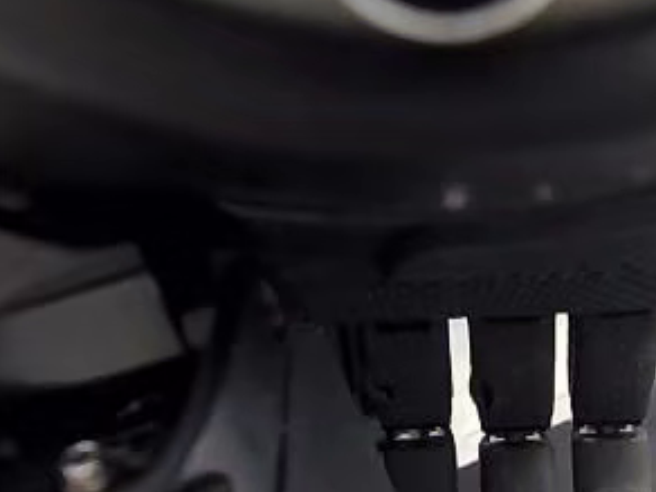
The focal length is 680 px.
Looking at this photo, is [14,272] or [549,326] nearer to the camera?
[14,272]

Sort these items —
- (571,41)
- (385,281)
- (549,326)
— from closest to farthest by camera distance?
(571,41) → (385,281) → (549,326)

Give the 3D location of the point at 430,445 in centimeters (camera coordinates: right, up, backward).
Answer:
(1.9, -3.9, -12.8)

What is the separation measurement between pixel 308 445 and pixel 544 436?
0.087 m

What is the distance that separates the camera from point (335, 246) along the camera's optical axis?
0.069m

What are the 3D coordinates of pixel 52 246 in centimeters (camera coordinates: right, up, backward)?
(-2.1, -0.1, -6.0)

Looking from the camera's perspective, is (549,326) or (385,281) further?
(549,326)

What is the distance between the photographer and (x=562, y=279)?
82 millimetres

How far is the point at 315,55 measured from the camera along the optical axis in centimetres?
5.3

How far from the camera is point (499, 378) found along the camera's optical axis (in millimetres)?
130

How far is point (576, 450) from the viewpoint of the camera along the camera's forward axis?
13.1 cm

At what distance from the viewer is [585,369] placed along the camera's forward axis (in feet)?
0.412

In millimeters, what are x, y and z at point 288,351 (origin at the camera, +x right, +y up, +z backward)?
(-4, -10, -67)

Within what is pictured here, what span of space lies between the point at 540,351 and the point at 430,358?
0.022 meters

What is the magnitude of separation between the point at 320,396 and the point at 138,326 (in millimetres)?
19

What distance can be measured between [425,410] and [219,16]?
93 millimetres

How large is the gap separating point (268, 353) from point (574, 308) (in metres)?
0.048

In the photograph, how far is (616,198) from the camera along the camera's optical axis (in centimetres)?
6.1

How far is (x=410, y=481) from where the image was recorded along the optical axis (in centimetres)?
12.4

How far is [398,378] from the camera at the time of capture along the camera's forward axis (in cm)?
12.5

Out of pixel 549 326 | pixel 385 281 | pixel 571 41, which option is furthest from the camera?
pixel 549 326

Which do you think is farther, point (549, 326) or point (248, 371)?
point (549, 326)

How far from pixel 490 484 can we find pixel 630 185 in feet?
0.299
